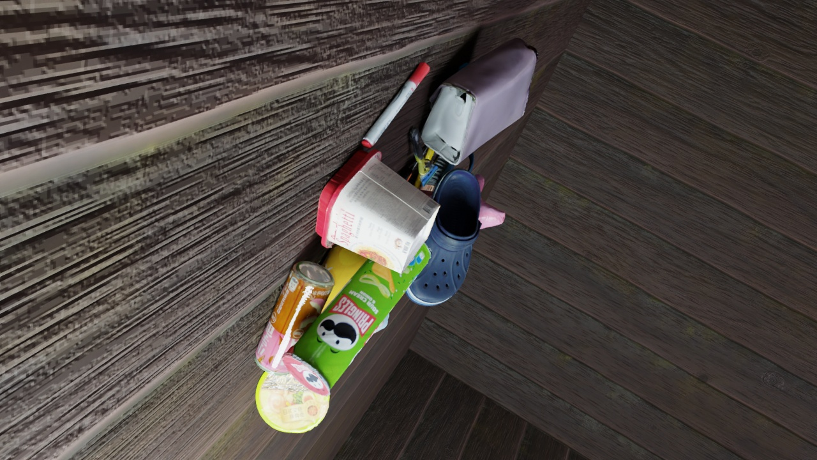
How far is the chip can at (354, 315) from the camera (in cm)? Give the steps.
Edge pixels: (422, 244), (319, 373)
Actual size parallel to the image plane ≈ 21.2 cm
Size in the image = √((422 − 319)² + (373 − 244)²) = 165 px
Focal length ≈ 590 px
Distance from the camera = focal length × actual size / size in the image = 590 × 21.2 / 165 = 75.8 cm
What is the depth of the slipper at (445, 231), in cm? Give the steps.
Edge pixels: (468, 171), (429, 306)
Actual size parallel to the image plane ≈ 24.0 cm
Size in the image = √((468 − 429)² + (306 − 171)²) = 141 px
Distance from the camera = focal length × actual size / size in the image = 590 × 24.0 / 141 = 100.4 cm
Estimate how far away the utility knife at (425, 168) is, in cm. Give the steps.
Edge pixels: (427, 148), (423, 190)
Actual size parallel to the image plane ≈ 7.8 cm
Size in the image = √((427 − 423)² + (190 − 148)²) = 42 px
Distance from the camera = focal length × actual size / size in the image = 590 × 7.8 / 42 = 109.6 cm
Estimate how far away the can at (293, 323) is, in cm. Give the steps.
Edge pixels: (318, 264), (267, 371)
Actual size parallel to the image plane ≈ 15.4 cm
Size in the image = √((318 − 267)² + (371 − 264)²) = 119 px
Distance from the camera = focal length × actual size / size in the image = 590 × 15.4 / 119 = 76.4 cm
